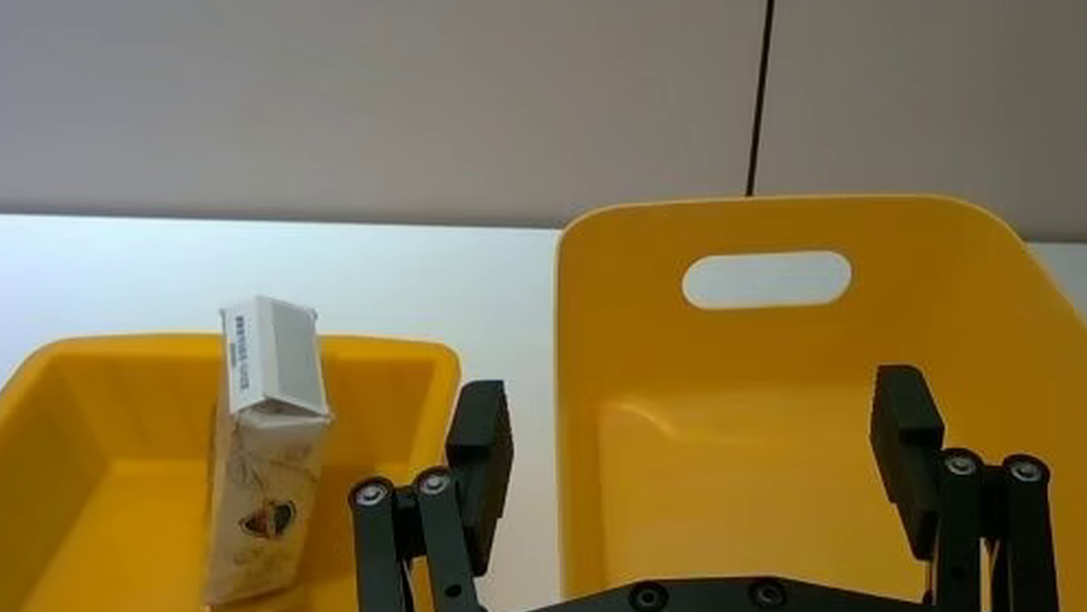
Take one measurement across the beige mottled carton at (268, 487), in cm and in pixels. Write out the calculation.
True size ~ 11.8 cm
Opposite edges: (261, 594), (281, 302)
Size in pixels = sqrt((281 - 261)**2 + (594 - 302)**2) = 293 px
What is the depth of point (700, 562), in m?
0.383
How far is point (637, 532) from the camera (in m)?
0.394
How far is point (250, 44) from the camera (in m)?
0.501
